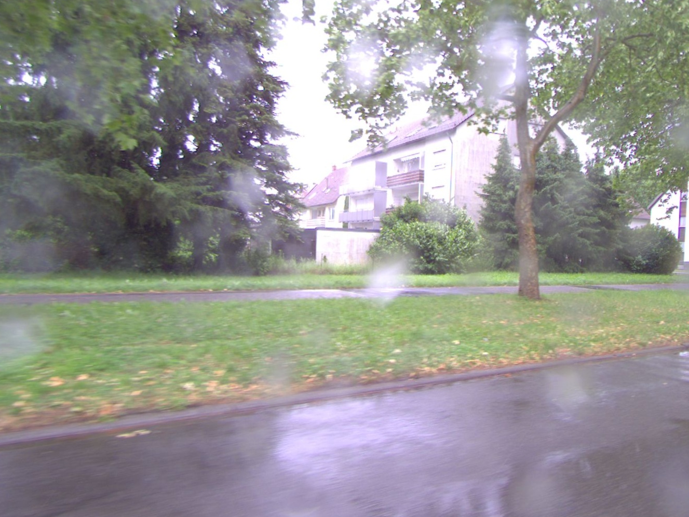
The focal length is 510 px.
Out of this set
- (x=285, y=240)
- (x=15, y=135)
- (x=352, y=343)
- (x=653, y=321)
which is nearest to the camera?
(x=352, y=343)

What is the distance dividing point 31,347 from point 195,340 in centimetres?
186

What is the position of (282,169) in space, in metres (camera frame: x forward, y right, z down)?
(23.95, -2.87, -3.98)

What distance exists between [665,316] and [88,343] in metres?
11.0

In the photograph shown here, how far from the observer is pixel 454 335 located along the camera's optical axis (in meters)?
7.94

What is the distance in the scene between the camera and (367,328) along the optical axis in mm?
7950

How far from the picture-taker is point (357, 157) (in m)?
54.2

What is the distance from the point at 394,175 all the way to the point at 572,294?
3493 cm

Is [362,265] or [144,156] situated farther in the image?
[362,265]

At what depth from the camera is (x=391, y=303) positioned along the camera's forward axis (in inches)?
419

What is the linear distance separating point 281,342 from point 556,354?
13.3ft

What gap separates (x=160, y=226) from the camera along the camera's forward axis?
75.8 feet

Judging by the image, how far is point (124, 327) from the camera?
733 cm

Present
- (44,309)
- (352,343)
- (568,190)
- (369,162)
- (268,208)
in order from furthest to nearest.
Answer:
(369,162), (568,190), (268,208), (44,309), (352,343)

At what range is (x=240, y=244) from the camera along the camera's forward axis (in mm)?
24951

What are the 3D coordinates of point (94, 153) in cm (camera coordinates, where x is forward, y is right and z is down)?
(2230, -1071, -434)

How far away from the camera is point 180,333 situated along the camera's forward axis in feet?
23.4

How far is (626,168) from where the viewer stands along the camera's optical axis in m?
23.7

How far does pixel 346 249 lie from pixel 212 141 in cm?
1065

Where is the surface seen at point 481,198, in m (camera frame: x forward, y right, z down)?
(39.97, 10.84, -4.58)

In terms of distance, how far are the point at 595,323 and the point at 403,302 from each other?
3764 millimetres

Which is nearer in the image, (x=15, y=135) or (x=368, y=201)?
(x=15, y=135)

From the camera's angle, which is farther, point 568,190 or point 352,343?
point 568,190
